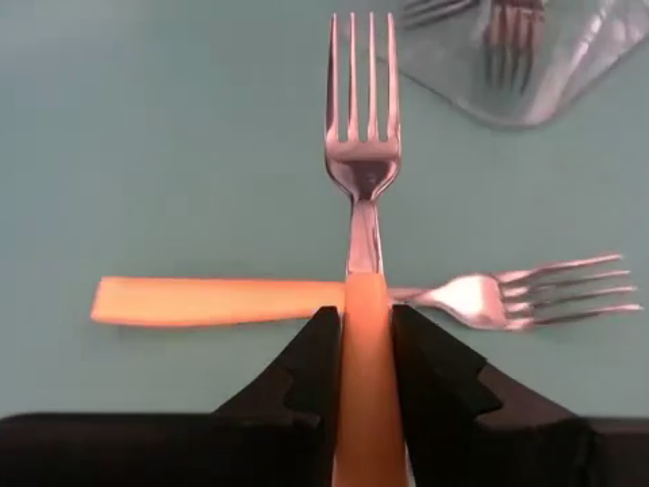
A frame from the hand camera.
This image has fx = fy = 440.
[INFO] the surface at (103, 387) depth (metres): 0.164
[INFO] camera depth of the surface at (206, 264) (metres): 0.188
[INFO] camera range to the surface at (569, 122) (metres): 0.213
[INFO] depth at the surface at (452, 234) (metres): 0.186
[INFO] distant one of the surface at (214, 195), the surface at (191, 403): surface at (214, 195)
